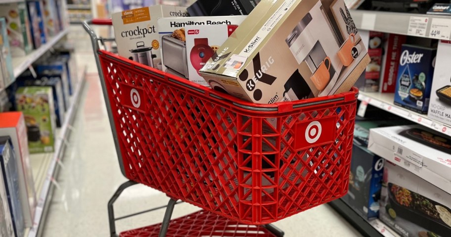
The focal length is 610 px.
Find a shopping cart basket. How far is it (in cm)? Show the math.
Position in the image: (226, 143)
Edges: (107, 108), (346, 175)
Span in pixels = sqrt((346 - 107)^2 + (175 - 108)^2) = 248 px
Real span ≈ 89.2 cm
Distance from the camera = focal length * real span / span in pixels = 610 * 89.2 / 248 = 219.4 cm
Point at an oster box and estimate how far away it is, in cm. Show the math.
Position in the image: (415, 77)
Edges: (411, 110), (418, 46)
Span in pixels = sqrt((418 - 411)^2 + (110 - 46)^2) = 64 px
Real span ≈ 29.2 cm
Distance from the camera = focal length * real span / span in pixels = 610 * 29.2 / 64 = 278.3 cm
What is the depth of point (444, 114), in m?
2.574
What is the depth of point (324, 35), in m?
2.079
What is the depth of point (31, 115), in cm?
384.9
